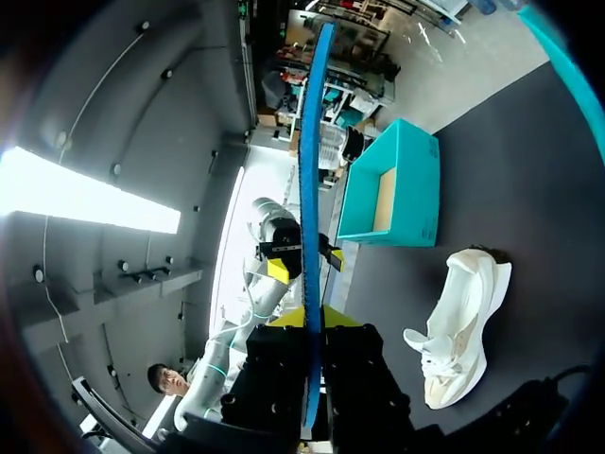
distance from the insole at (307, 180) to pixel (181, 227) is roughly 15.2 ft
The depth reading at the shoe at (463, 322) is 0.8 ft.
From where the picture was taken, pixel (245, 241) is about 15.2 ft away.
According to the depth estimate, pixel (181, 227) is 12.0 ft from the camera.
